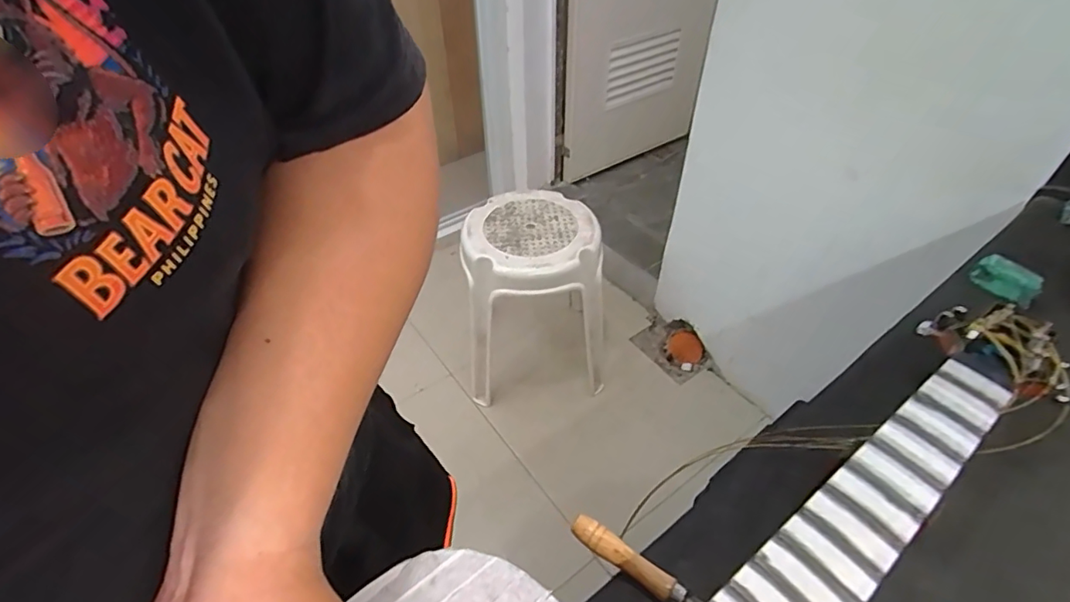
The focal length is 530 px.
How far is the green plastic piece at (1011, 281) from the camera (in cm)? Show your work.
Opposite edges: (974, 264), (1037, 295)
Actual span ≈ 7.5 cm
Span in pixels = √((1037 − 974)² + (295 − 264)²) = 70 px
Depth = focal length × actual span ÷ span in pixels = 530 × 7.5 ÷ 70 = 56.8 cm
